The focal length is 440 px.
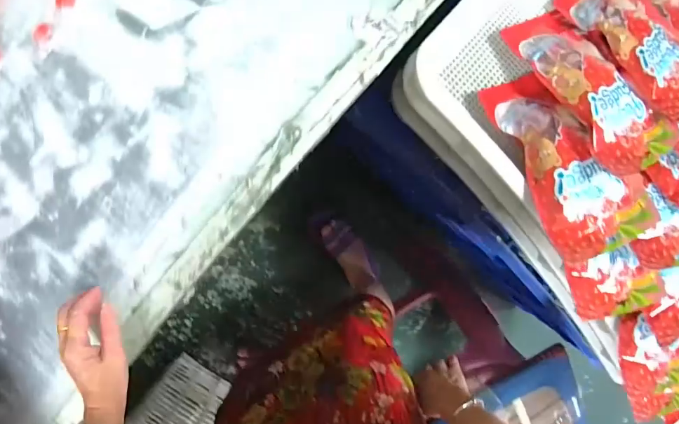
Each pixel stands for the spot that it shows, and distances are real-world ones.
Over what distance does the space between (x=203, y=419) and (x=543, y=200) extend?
80.6 cm

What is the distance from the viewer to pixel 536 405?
1.864ft

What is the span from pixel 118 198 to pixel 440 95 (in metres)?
0.329

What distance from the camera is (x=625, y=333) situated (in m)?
0.425

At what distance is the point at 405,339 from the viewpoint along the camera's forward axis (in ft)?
3.420

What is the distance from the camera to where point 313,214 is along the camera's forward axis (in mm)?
992

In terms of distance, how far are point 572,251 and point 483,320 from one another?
392mm

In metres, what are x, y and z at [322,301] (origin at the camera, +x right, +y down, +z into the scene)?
(-0.038, 0.209, 1.010)

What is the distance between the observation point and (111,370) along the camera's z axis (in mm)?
314

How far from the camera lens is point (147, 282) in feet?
1.227

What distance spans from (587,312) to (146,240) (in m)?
0.451

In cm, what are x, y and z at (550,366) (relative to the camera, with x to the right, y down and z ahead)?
(33.4, 21.5, 57.6)

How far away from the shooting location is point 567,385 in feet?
1.879

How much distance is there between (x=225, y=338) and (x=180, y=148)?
790mm

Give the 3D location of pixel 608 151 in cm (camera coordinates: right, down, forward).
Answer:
(29.8, -7.5, 40.6)

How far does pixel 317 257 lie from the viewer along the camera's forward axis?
3.300ft

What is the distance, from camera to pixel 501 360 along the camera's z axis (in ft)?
2.169
